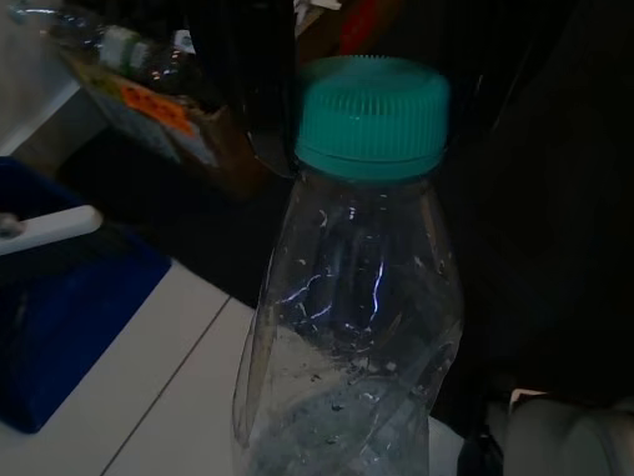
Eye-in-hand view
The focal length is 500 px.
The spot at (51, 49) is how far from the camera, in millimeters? 689 millimeters.
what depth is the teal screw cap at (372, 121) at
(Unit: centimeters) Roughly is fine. 8 centimeters.
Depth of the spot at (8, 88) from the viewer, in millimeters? 667 millimeters.
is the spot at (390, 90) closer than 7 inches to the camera Yes.
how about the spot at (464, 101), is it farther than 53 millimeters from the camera Yes.
